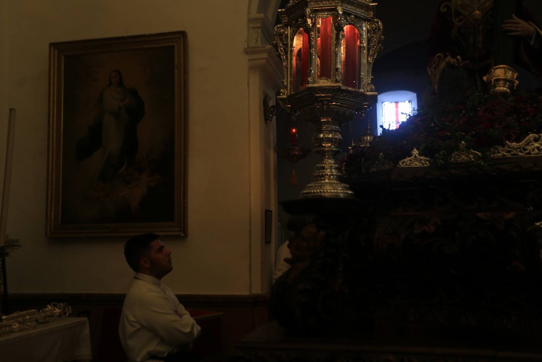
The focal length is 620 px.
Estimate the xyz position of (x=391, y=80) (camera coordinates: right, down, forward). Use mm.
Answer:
(2821, -2357, 14441)

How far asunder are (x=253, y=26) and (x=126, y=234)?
237 cm

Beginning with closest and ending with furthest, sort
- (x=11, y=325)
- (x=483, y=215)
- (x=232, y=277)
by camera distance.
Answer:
(x=483, y=215)
(x=11, y=325)
(x=232, y=277)

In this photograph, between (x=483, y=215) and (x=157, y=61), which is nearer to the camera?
(x=483, y=215)

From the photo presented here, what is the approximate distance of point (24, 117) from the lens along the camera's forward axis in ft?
21.0

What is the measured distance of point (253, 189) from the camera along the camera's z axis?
582 cm

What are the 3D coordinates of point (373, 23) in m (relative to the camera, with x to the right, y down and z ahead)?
(0.61, -0.93, 3.63)

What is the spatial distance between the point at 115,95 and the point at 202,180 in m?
1.28

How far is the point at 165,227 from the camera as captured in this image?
587 centimetres

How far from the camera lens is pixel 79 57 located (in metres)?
6.30

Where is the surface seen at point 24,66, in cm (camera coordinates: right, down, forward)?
(-259, -120, 647)

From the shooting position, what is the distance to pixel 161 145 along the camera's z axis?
236 inches

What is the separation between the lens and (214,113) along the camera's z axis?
5.97 m

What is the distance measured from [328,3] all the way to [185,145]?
9.13ft

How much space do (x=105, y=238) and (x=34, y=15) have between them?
251 cm

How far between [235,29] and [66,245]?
107 inches

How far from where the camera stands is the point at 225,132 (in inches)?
233

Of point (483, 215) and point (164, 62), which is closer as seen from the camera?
point (483, 215)

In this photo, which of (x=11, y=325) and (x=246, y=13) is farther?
(x=246, y=13)

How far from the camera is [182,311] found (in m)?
3.86

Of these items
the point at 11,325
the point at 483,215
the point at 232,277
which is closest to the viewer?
the point at 483,215

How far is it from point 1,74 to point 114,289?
2.56 meters

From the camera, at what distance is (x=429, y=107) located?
3808 mm
